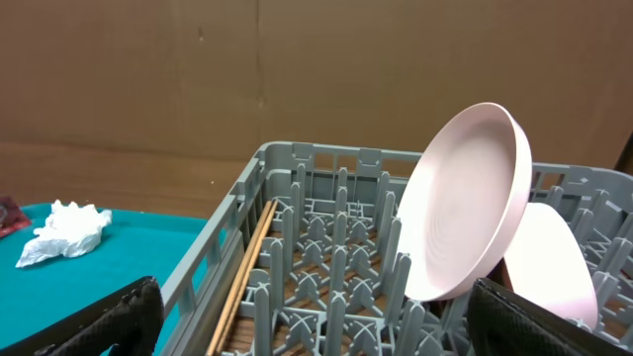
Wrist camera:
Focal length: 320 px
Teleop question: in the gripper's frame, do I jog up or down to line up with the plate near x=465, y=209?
Down
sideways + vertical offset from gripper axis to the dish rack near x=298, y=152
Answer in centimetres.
Left: 2.4 cm, down: 8.4 cm
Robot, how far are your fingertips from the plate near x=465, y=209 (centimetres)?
22.8 cm
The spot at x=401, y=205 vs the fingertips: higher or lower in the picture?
Higher
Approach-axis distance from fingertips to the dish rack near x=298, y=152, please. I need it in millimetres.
349 mm
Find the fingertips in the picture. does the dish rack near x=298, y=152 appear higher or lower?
Higher
